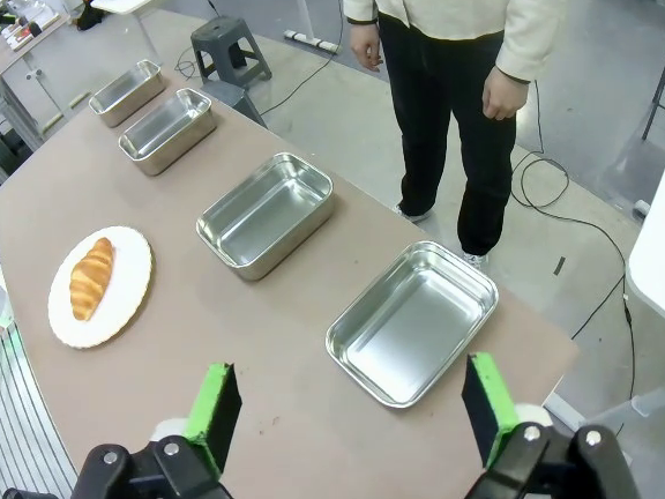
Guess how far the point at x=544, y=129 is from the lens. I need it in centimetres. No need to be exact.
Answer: 180
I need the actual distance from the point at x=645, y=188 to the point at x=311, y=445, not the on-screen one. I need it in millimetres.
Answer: 1883
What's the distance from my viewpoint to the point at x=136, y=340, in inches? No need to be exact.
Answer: 22
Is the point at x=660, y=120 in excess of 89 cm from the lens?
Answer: yes
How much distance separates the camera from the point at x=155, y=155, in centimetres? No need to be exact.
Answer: 69
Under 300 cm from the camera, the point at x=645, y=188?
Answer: yes
